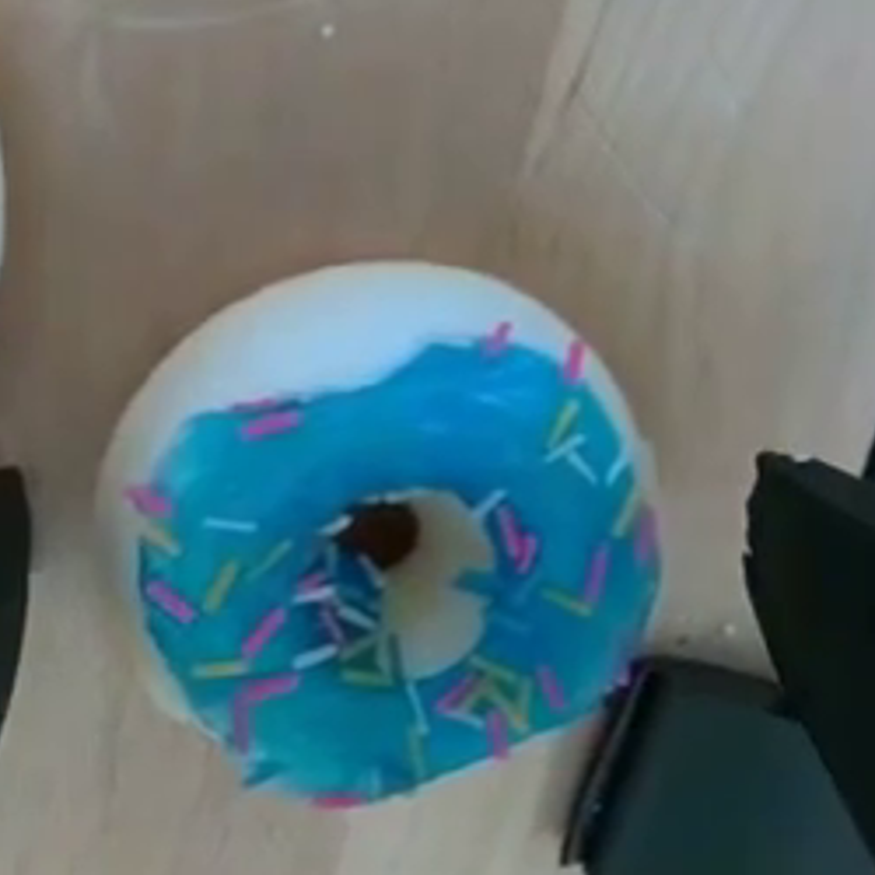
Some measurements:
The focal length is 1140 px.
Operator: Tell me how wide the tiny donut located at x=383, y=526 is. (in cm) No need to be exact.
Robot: ~5 centimeters
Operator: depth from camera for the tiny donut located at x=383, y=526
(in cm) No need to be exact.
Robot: ~10 centimeters
